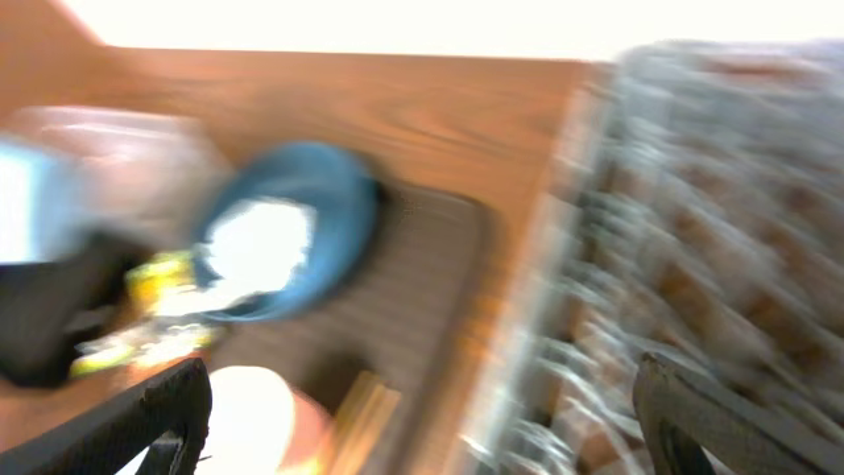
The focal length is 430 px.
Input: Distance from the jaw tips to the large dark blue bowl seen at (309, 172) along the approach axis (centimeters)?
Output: Approx. 38.9 cm.
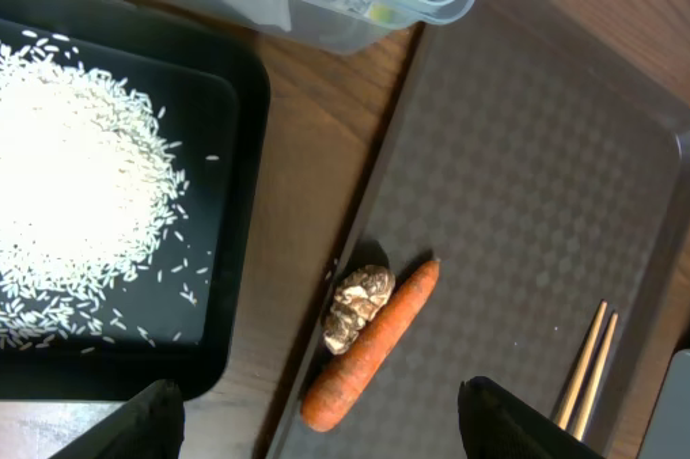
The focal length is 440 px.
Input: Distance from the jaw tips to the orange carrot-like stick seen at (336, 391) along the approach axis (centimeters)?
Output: Approx. 13.0 cm.
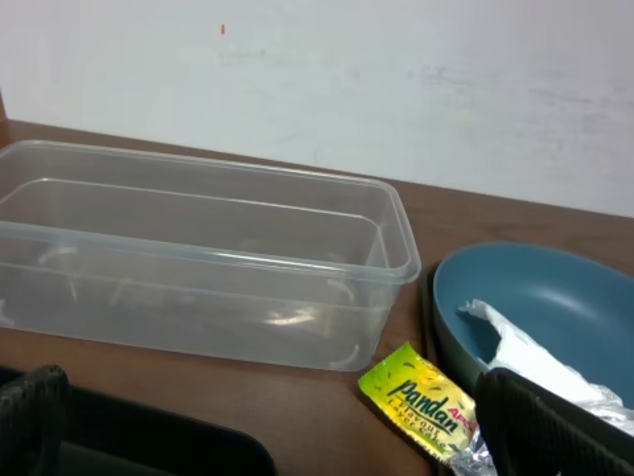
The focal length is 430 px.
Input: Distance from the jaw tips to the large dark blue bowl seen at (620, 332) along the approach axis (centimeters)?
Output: Approx. 20.7 cm.
